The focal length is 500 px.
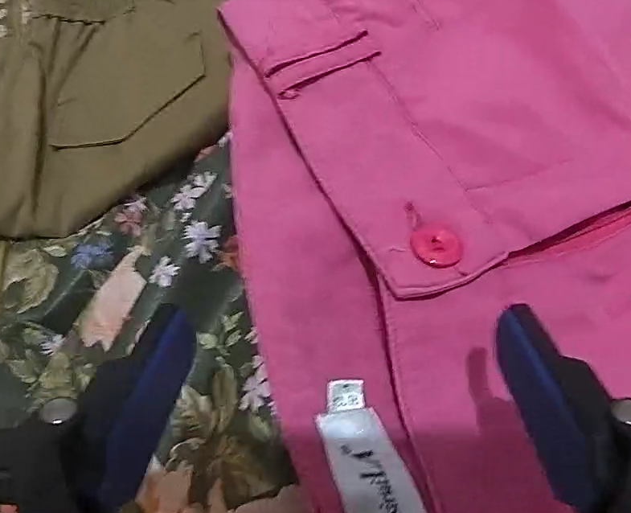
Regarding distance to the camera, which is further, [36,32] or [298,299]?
[36,32]

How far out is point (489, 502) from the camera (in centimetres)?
11.5

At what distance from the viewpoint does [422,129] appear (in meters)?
0.18

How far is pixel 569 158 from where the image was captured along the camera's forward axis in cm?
17.5

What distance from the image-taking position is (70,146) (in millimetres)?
278

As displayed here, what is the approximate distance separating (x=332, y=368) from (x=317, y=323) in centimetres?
1.4

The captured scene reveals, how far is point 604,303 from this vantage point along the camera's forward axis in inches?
6.25

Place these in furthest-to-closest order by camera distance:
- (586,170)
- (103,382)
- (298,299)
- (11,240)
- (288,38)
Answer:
1. (11,240)
2. (288,38)
3. (586,170)
4. (298,299)
5. (103,382)

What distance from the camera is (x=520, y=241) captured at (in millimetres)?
156

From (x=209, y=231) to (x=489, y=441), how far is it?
0.12m

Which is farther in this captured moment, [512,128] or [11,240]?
[11,240]

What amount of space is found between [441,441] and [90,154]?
250mm

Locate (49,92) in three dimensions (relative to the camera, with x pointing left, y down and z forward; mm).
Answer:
(187, -107, 292)

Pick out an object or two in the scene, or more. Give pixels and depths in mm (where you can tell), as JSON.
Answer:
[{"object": "floral bedspread", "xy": [147, 276]}, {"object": "white label", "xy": [388, 494], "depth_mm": 117}, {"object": "pink button", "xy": [436, 247], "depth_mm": 151}]

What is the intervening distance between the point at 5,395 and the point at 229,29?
211 mm

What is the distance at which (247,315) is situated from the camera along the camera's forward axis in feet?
0.58

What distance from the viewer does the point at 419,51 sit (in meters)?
0.19

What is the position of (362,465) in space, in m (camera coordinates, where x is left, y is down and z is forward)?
(-0.012, 0.056, 0.122)
